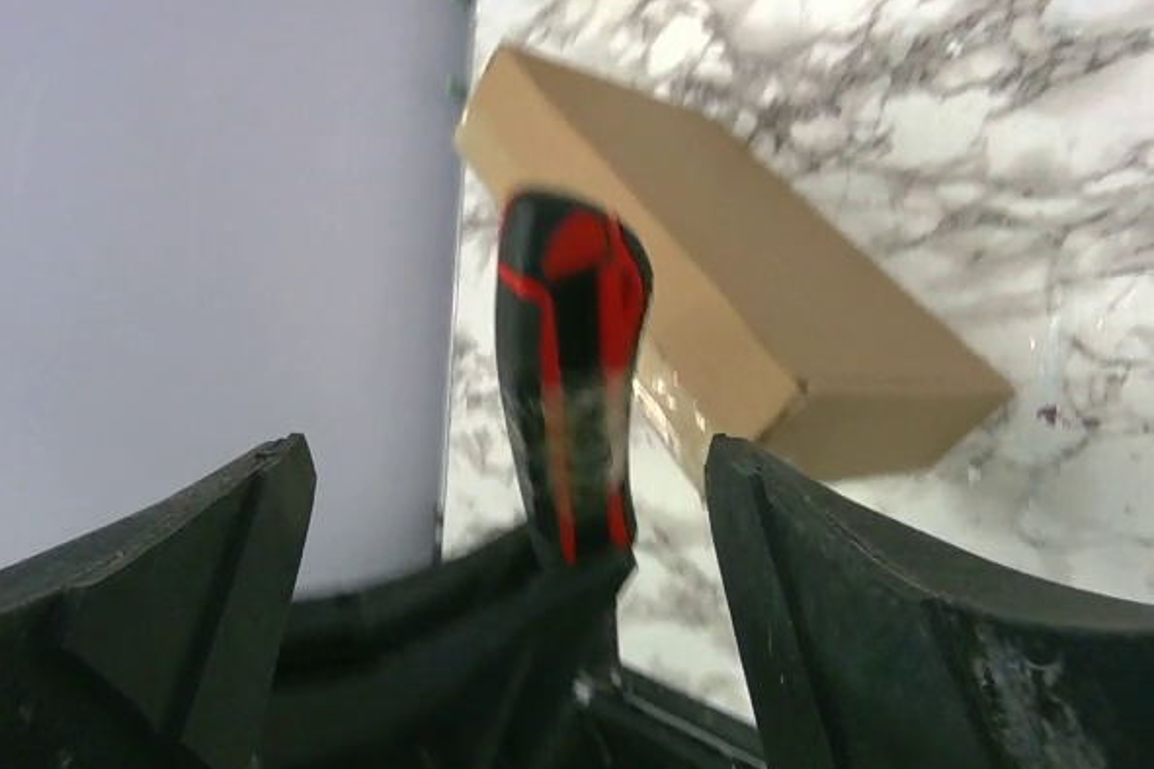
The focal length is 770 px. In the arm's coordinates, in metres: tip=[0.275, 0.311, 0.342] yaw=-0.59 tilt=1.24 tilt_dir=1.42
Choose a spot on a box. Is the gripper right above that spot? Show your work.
Box: pixel (787, 346)
Going straight down, the gripper lands at: (1079, 463)
Error right in the image ~ -0.036 m
Error up in the image ~ 0.042 m
Image right, in the arm's axes = (cos(yaw), sin(yaw)) = (cos(-0.59), sin(-0.59)) = (0.831, -0.556)
Image up, in the arm's axes = (-sin(yaw), cos(yaw)) = (0.556, 0.831)
Move = error right * image right + error up * image up = -0.036 * (0.831, -0.556) + 0.042 * (0.556, 0.831) = (-0.007, 0.055) m
Target = tip + move = (0.275, 0.311) + (-0.007, 0.055) = (0.268, 0.366) m
Length of the move = sqrt((-0.007)**2 + 0.055**2) = 0.055 m
Lined up (within 0.02 m)? 0.055 >= 0.02, so no
